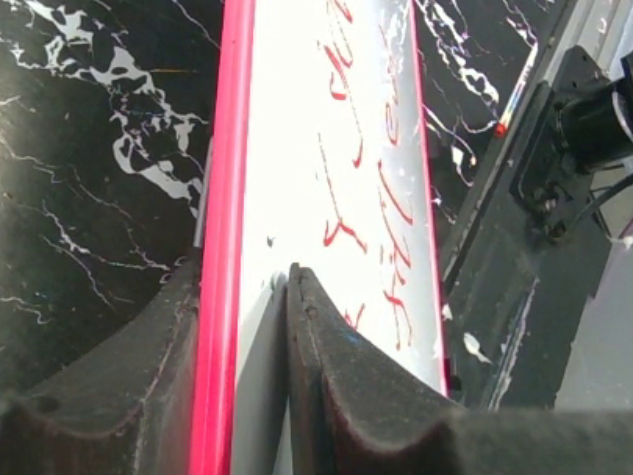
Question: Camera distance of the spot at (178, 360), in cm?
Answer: 9.6

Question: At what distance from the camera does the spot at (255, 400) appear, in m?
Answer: 0.123

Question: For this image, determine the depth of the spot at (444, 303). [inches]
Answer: 18.7

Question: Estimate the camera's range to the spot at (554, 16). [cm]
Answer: 63.8

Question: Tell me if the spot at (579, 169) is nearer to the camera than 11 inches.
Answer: no

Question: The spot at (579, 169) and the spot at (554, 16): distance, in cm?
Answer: 15.7

